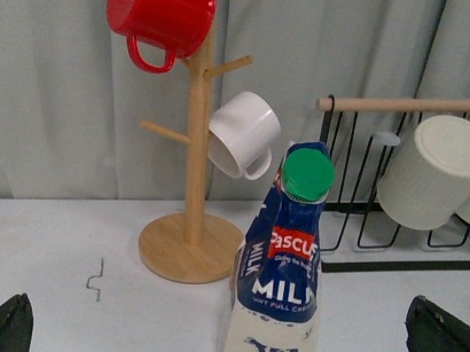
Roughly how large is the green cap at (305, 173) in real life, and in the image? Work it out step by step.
Physical size ≈ 2.9 cm
Opposite edges: (283, 168), (332, 180)
Apparent size = sqrt((332 - 283)^2 + (180 - 168)^2) = 50 px
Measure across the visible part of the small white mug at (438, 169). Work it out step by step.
Physical size ≈ 7.8 cm
Opposite edges: (404, 141), (469, 196)
Apparent size = sqrt((469 - 404)^2 + (196 - 141)^2) = 85 px
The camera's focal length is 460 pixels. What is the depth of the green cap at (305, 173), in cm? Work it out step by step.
Depth = focal length * physical size / apparent size = 460 * 2.9 / 50 = 26.7 cm
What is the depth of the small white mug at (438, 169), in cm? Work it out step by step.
Depth = focal length * physical size / apparent size = 460 * 7.8 / 85 = 42.2 cm
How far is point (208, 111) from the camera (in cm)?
44.5
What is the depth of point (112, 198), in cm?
63.2
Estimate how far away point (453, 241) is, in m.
0.543
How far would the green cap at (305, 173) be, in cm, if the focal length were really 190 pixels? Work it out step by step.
Depth = focal length * physical size / apparent size = 190 * 2.9 / 50 = 11.0 cm
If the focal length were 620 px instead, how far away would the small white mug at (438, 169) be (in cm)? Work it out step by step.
Depth = focal length * physical size / apparent size = 620 * 7.8 / 85 = 56.9 cm
